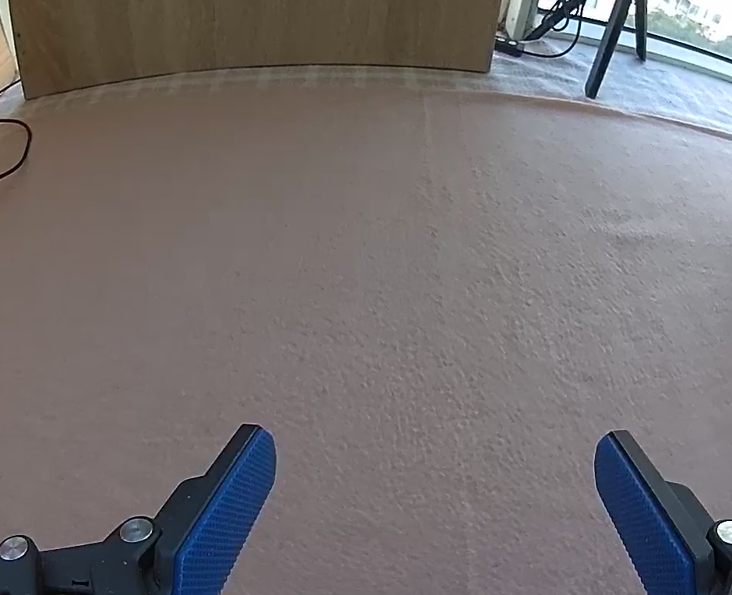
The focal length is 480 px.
From where the camera stands, is the point at 131,272 or the point at 707,524 closer?
[A] the point at 707,524
[B] the point at 131,272
Answer: A
How far is the point at 418,360 from me, looking through this camera?
[A] 260 mm
[B] 534 mm
[C] 1096 mm
[D] 126 mm
Answer: A
What's the depth to the point at 231,41?
[A] 428 mm
[B] 626 mm
[C] 914 mm
[D] 1336 mm
Answer: A
How far off is the point at 461,142 from whoever took this picture?
[A] 162 mm
[B] 374 mm
[C] 246 mm
[D] 567 mm
Answer: B
Give me the range from the camera to the point at 32,417.
[A] 145 mm
[B] 232 mm
Answer: B
Looking at this photo, what's the depth of the point at 464,159?
[A] 361 mm
[B] 172 mm
[C] 82 mm
Answer: A
